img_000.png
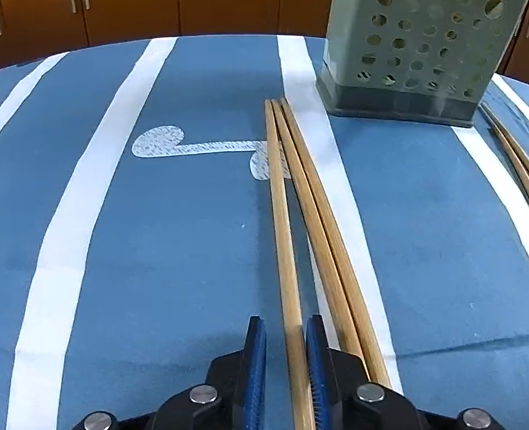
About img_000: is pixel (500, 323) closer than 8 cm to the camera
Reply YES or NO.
NO
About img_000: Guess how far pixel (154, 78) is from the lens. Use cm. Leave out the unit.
26.1
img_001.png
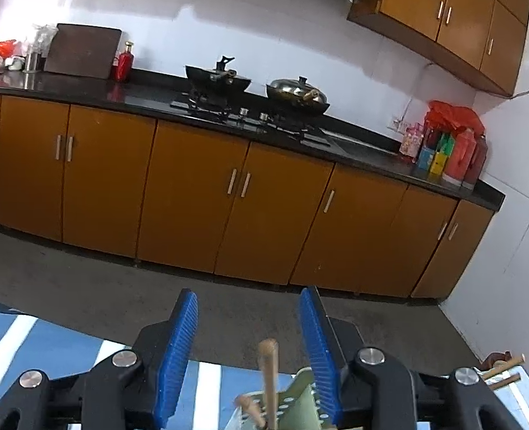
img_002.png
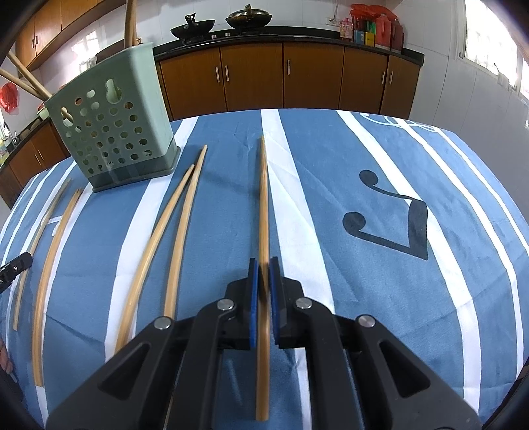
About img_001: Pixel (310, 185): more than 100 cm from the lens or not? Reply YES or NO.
YES
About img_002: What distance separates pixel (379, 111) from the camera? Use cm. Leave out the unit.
128.0
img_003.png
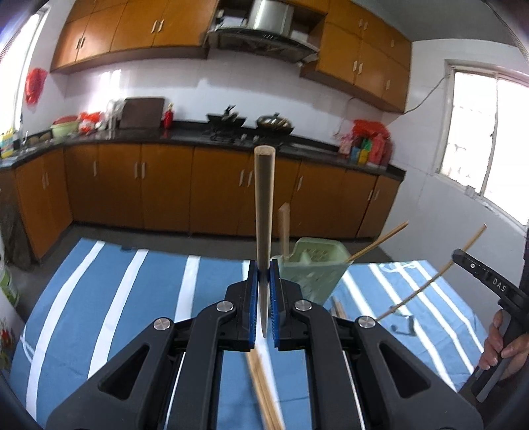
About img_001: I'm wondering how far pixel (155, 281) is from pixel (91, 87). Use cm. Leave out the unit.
95.4
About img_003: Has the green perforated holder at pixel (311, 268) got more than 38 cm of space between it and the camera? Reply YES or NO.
NO
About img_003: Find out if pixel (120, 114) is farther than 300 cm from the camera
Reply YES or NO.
NO
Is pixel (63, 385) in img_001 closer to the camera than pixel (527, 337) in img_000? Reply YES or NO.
YES
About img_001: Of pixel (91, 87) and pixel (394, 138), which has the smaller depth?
pixel (91, 87)
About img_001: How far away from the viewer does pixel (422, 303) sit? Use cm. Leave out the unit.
192.0
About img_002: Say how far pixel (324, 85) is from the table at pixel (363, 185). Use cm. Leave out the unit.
130.6
